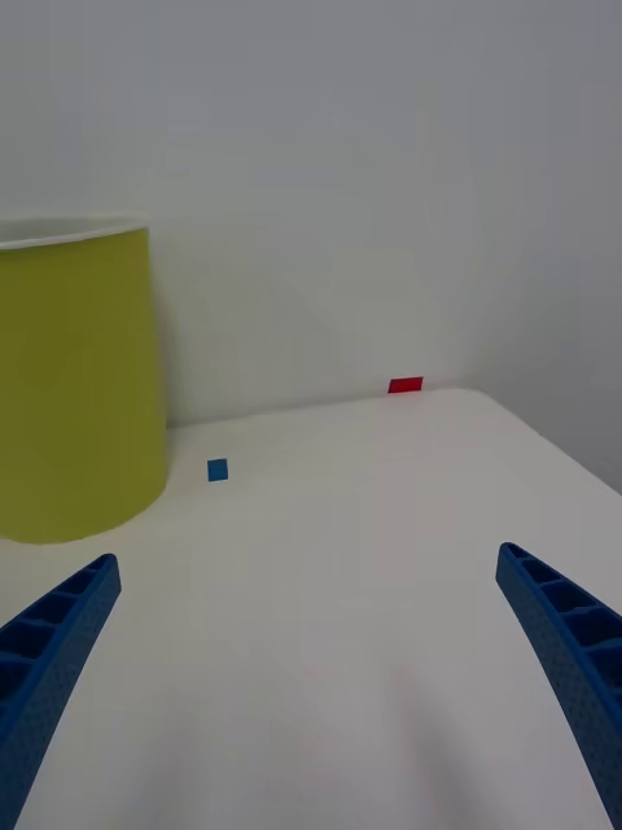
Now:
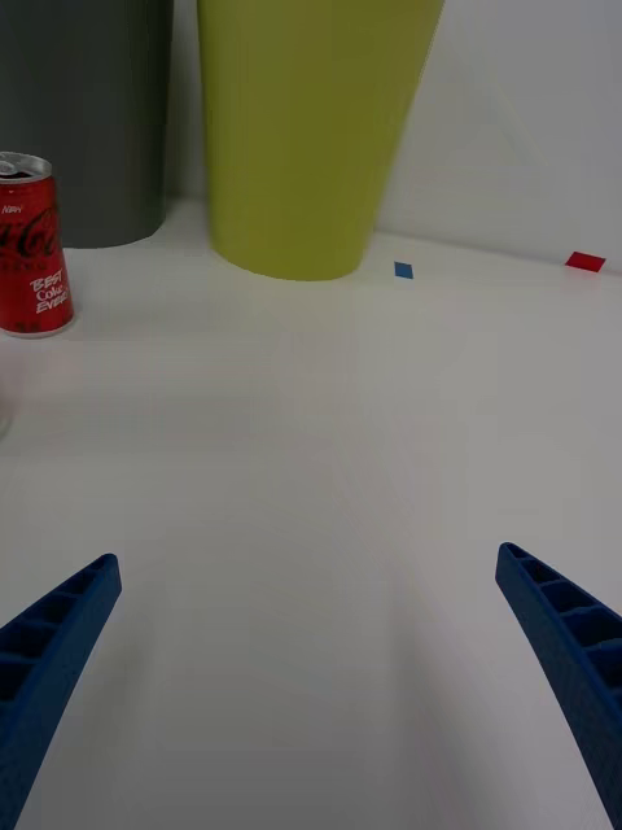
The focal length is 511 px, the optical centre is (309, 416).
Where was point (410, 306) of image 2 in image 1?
[225, 521]
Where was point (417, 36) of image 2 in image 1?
[119, 276]
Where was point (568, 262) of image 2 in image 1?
[389, 390]
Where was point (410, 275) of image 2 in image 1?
[224, 474]
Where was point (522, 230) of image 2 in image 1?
[333, 376]
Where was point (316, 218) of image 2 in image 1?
[83, 471]
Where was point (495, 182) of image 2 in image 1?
[287, 344]
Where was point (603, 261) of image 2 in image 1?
[421, 379]
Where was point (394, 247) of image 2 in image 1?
[207, 438]
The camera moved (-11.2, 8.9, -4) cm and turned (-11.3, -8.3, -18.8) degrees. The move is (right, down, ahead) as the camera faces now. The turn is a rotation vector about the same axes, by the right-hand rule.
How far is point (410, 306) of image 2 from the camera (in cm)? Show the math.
Same point in image 1: (225, 521)
Lens distortion: small
Without the rotation = (225, 521) rotated by (11.3, 8.3, 18.8) degrees = (287, 400)
Disparity in x = 287 - 410 = -123 px
Pixels from centre = 287 - 309 = -22 px
Depth = (focal length * move right - pixels from centre * move ahead) / disparity = (511 * (-11.2) - (-22) * (-4)) / (-123) = (-5723.2 - 88) / (-123) = -5811.2 / (-123) = 47.2 cm
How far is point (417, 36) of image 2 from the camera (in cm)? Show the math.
Same point in image 1: (119, 276)
Lens distortion: small
Without the rotation = (119, 276) rotated by (11.3, 8.3, 18.8) degrees = (260, 123)
Disparity in x = 260 - 417 = -157 px
Pixels from centre = 260 - 309 = -49 px
Depth = (focal length * move right - pixels from centre * move ahead) / disparity = (511 * (-11.2) - (-49) * (-4)) / (-157) = (-5723.2 - 196) / (-157) = -5919.2 / (-157) = 37.7 cm
